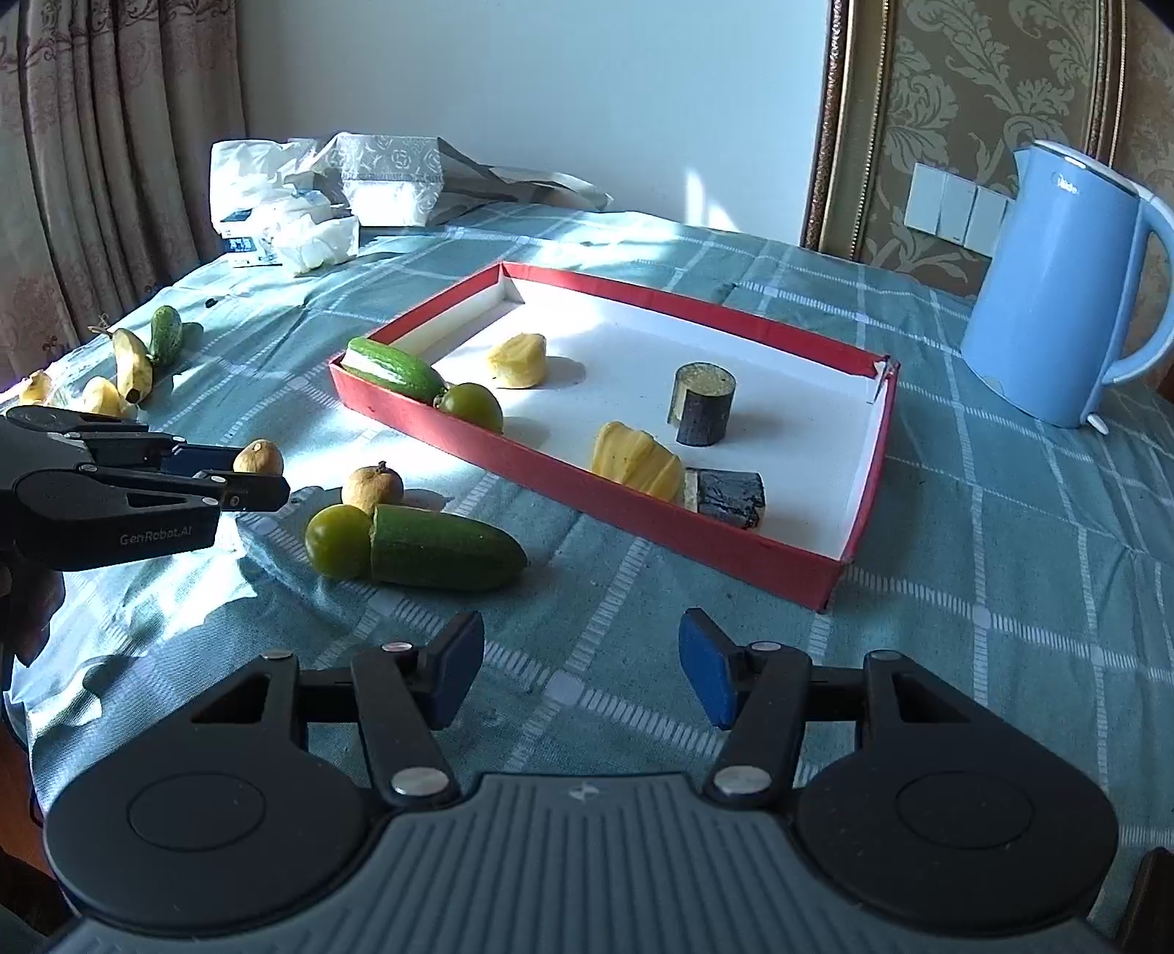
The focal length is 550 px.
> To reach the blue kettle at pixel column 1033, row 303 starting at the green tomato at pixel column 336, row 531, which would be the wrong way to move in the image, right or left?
left
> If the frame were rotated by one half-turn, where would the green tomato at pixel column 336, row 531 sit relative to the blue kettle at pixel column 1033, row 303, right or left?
right
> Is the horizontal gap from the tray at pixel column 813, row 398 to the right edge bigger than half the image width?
no
